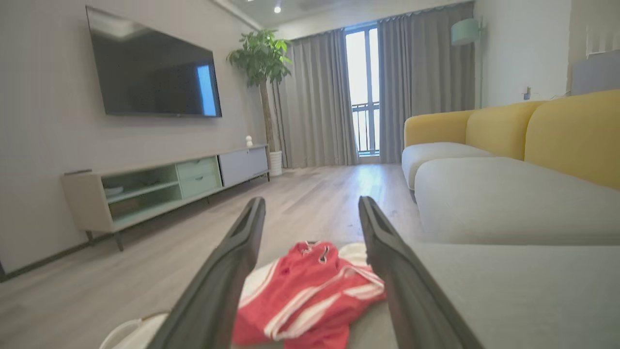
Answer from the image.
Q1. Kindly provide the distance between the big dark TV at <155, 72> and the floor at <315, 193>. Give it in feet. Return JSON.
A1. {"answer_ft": 5.8}

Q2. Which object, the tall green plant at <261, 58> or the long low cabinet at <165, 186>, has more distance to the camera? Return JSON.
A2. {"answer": "tall green plant"}

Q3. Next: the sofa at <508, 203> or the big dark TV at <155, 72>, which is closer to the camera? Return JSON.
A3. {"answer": "sofa"}

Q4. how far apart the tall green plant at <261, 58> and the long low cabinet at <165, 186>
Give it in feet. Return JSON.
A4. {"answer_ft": 7.1}

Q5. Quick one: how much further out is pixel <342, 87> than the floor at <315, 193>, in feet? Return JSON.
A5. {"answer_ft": 4.3}

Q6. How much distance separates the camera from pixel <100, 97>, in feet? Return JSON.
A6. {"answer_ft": 5.5}

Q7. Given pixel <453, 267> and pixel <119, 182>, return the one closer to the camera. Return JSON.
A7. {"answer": "pixel <453, 267>"}

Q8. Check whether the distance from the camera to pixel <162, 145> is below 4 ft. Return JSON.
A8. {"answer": false}

